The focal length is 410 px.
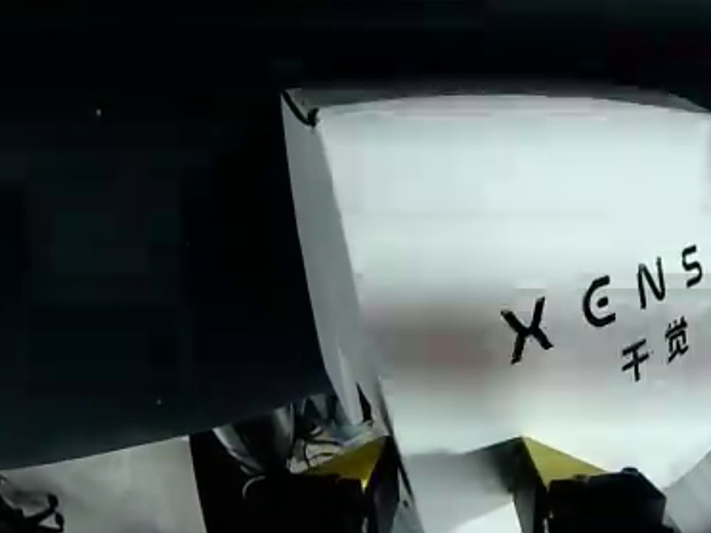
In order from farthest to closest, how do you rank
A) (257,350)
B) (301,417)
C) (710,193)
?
(301,417) → (257,350) → (710,193)

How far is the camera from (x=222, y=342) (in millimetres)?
182

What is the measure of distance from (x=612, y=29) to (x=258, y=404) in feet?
0.862

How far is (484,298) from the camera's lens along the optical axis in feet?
0.316

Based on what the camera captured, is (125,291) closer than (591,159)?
No

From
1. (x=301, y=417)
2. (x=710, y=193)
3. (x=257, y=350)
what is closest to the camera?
(x=710, y=193)

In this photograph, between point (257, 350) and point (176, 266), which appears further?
point (257, 350)

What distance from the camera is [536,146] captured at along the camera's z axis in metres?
0.099

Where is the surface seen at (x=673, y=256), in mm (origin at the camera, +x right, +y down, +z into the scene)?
(112, -5, 112)

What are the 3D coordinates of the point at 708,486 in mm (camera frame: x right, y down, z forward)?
(4160, 2751, 2970)

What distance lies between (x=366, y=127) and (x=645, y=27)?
0.156m

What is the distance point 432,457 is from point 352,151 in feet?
0.255

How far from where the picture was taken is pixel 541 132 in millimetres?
99

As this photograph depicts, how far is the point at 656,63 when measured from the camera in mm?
145

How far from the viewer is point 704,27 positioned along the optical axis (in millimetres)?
130

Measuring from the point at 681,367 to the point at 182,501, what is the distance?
2.488 meters

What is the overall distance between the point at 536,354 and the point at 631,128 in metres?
0.083

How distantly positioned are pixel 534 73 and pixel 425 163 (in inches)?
3.51

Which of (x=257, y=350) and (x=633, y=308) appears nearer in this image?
(x=633, y=308)

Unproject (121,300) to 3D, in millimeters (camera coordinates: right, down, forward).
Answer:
(-100, 12, 149)

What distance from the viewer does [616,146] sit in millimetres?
105

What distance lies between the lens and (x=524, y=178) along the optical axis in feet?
0.323

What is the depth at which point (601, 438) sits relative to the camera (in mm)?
105
